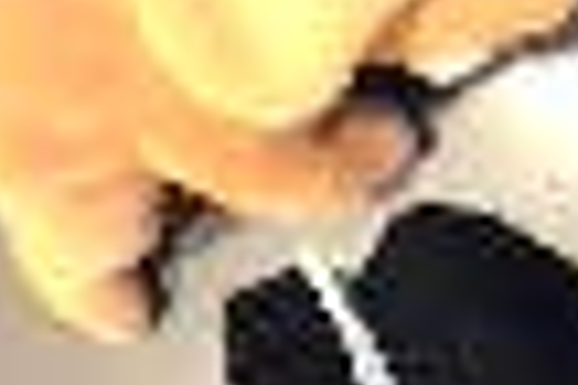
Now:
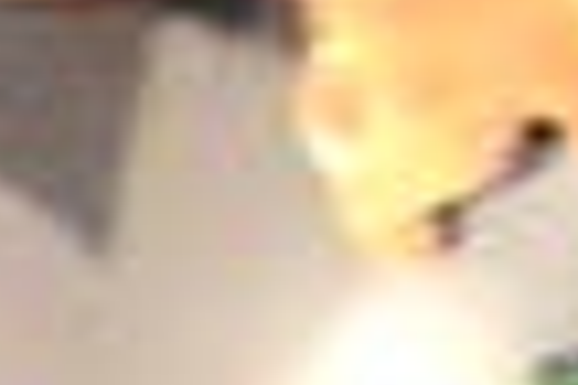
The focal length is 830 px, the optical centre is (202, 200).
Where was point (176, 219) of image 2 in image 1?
out of view
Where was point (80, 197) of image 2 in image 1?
out of view
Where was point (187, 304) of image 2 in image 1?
out of view
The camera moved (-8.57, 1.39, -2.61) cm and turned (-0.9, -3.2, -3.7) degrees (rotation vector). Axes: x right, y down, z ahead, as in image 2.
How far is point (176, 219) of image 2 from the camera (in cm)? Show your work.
Match in image 1: out of view, so can't triangulate
Depth by eye ~ 34.9 cm
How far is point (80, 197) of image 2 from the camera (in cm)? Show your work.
Match in image 1: out of view, so can't triangulate
Depth by eye ~ 38.4 cm
